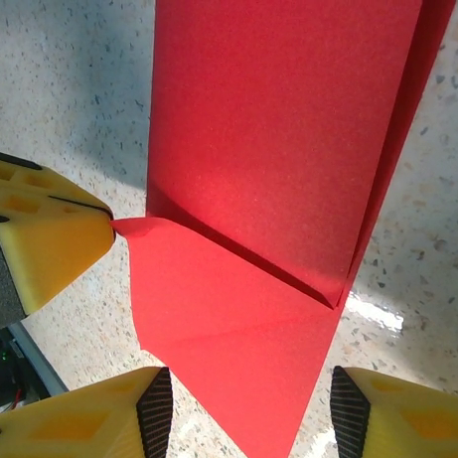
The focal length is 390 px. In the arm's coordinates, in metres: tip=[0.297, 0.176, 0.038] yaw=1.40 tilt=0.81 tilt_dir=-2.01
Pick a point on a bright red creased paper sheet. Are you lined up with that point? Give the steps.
Bright red creased paper sheet: at (285, 101)
Going straight down, the gripper lands at: (328, 338)
Gap right in the picture ≈ -0.015 m
Gap up in the picture ≈ 0.066 m
Picture right, in the arm's axes = (cos(yaw), sin(yaw)) = (cos(1.40), sin(1.40)) = (0.170, 0.985)
Picture up, in the arm's axes = (-sin(yaw), cos(yaw)) = (-0.985, 0.170)
Move = gap right × picture right + gap up × picture up = -0.015 × (0.170, 0.985) + 0.066 × (-0.985, 0.170) = (-0.068, -0.004) m
Goal = tip + move = (0.297, 0.176) + (-0.068, -0.004) = (0.229, 0.172) m
Distance to move = √((-0.068)² + (-0.004)²) = 0.068 m
Lined up (within 0.02 m)? 0.068 ≥ 0.02, so no
